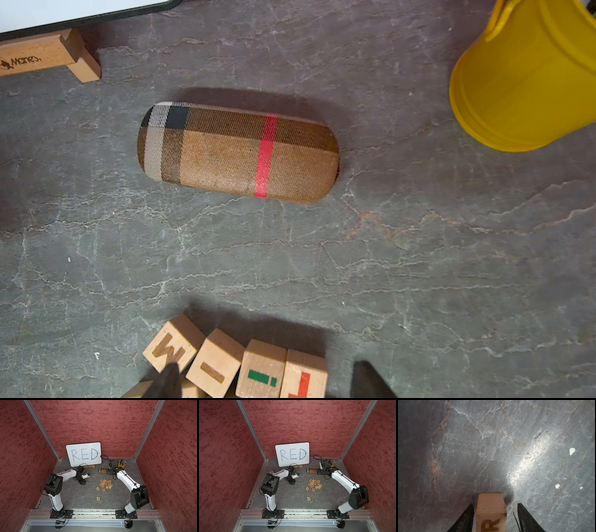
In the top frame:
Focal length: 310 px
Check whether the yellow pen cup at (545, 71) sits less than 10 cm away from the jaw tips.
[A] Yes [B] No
B

